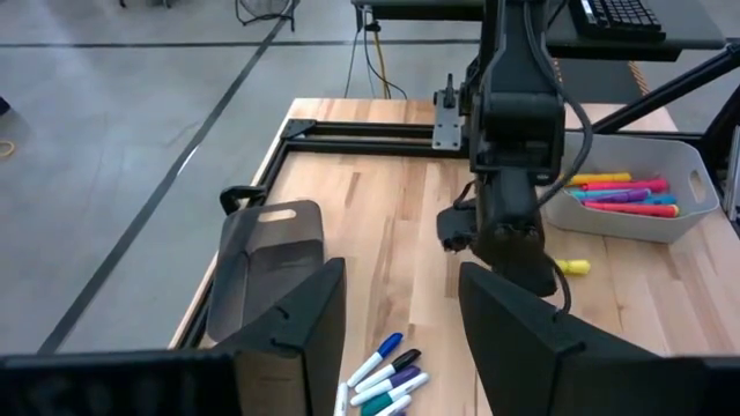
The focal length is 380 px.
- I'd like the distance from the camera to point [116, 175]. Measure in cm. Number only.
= 206.6
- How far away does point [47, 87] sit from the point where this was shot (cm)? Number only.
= 278.0
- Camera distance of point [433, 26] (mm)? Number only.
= 2824
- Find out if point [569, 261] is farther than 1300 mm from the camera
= no
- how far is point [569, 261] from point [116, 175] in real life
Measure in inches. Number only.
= 91.3
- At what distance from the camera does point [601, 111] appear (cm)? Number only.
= 72.4
